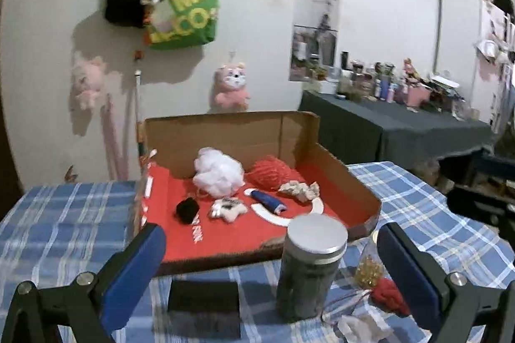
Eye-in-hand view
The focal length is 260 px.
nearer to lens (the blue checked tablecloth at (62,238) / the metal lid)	The metal lid.
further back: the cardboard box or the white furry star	The cardboard box.
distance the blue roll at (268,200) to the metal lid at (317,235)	235 mm.
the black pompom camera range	385 mm.
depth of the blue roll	447 mm.
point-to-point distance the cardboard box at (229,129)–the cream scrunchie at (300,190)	186 mm.
